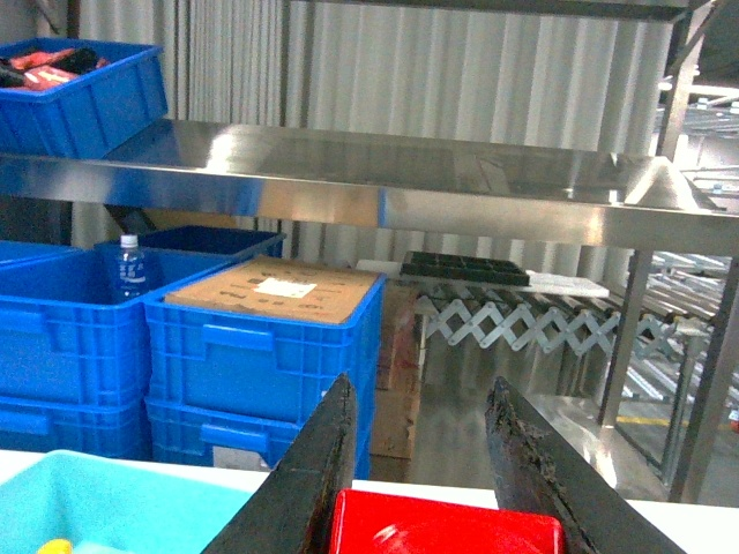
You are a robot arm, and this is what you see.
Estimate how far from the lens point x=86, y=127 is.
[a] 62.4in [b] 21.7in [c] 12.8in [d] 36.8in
d
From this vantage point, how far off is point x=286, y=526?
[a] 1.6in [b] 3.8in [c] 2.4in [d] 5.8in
c
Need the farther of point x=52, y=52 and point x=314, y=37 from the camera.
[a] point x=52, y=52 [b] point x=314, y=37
b
